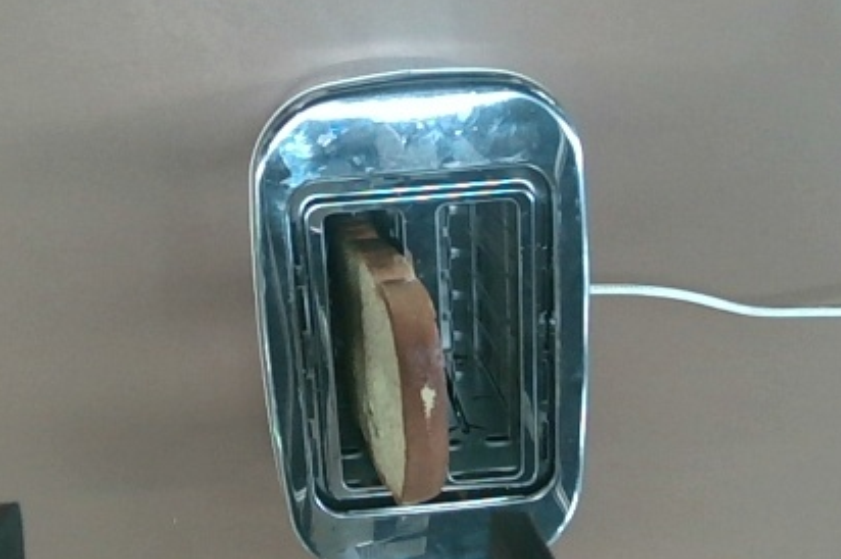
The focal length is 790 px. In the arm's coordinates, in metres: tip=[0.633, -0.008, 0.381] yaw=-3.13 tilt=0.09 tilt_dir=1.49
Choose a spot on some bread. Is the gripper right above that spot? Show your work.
Bread: pixel (394, 380)
Spot straight below the gripper: (293, 278)
Error right in the picture ≈ 0.042 m
Error up in the picture ≈ -0.030 m
Picture right, in the arm's axes = (cos(yaw), sin(yaw)) = (cos(-3.13), sin(-3.13)) = (-1.000, -0.012)
Picture up, in the arm's axes = (-sin(yaw), cos(yaw)) = (0.012, -1.000)
Move = error right * picture right + error up * picture up = 0.042 * (-1.000, -0.012) + (-0.030) * (0.012, -1.000) = (-0.042, 0.029) m
New position = tip + move = (0.633, -0.008) + (-0.042, 0.029) = (0.591, 0.021) m
Length of the move = sqrt((-0.042)^2 + 0.029^2) = 0.051 m
Lined up (within 0.02 m)? 0.051 >= 0.02, so no
